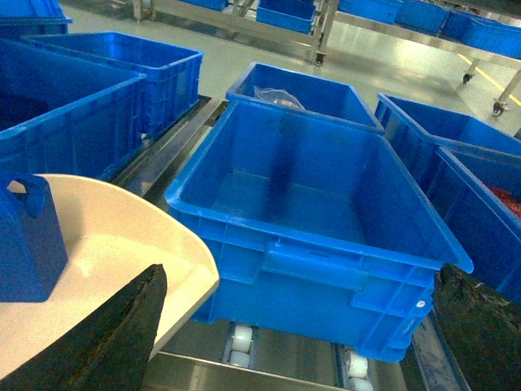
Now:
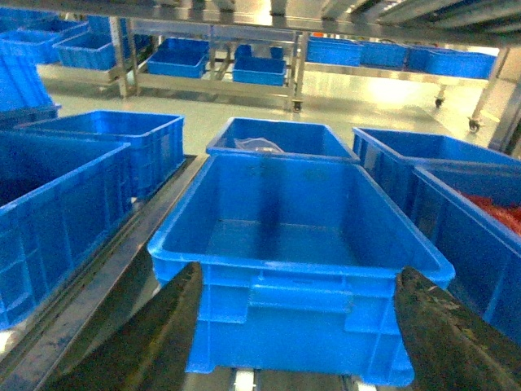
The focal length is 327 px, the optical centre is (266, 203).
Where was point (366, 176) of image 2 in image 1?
[390, 150]
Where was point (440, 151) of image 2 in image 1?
[465, 133]
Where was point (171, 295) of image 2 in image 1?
on the gripper
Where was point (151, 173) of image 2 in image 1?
[163, 111]
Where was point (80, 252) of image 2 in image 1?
hidden
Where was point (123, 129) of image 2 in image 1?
[138, 57]
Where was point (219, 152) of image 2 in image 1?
[240, 100]
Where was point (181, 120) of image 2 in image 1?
[200, 56]
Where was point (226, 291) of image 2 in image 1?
[240, 251]
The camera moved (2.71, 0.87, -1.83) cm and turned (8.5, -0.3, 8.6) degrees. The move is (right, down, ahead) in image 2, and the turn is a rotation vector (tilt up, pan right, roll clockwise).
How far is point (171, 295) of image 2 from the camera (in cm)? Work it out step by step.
Same point in image 1: it moves with the camera, so can't triangulate
Estimated depth: about 8.2 cm
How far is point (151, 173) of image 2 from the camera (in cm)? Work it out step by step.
Same point in image 1: (163, 111)
Lens distortion: small
Corrected for the turn = (163, 111) rotated by (-8.5, 0.3, -8.6) degrees = (159, 177)
Parallax in x = 159 - 151 = 8 px, too small to triangulate
Estimated depth: about 83.8 cm
